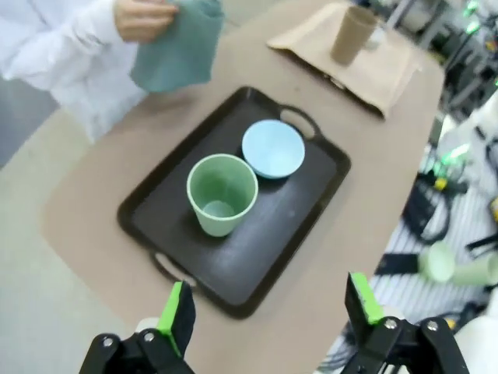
Input: Toward the tall pale green plastic cup at (222, 182), does the teal cloth at (177, 61) need to move up or down in the image?
Output: down
Input: Is the light blue bowl at (272, 144) more than 30 centimeters wide? (Y/N)
Output: N
Input: The light blue bowl at (272, 144) doesn't move. Which direction in the frame, up or down, does the dark brown handled tray at (236, 268) have to travel to reach it?
Output: up
Input: Could you check if the light blue bowl at (272, 144) is to the left or right of the teal cloth at (177, 61) in this image?
Output: right
